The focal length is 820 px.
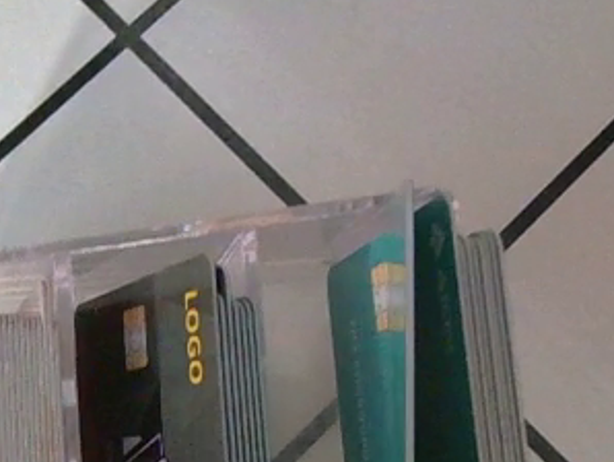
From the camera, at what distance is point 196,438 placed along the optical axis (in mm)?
123

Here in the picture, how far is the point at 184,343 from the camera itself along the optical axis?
0.413 ft

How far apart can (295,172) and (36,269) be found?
7.3cm

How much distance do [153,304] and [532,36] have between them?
120 millimetres

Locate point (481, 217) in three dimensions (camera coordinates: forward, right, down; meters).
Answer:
(0.191, 0.041, -0.003)

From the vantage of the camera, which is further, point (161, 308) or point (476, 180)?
point (476, 180)

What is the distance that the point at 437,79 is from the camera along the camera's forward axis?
19.9 centimetres

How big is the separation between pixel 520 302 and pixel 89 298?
0.319 ft

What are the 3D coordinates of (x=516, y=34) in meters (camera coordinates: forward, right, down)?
(0.200, 0.052, -0.048)

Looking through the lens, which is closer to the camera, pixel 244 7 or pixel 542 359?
pixel 542 359

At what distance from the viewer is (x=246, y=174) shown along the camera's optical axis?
197 mm

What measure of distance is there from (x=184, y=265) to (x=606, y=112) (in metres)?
0.12

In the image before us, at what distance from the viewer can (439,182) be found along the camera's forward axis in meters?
0.19

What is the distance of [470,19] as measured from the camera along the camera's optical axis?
0.663 feet

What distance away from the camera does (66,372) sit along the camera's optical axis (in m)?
0.14

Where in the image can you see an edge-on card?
(408, 378)

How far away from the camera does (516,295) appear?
18.6 centimetres
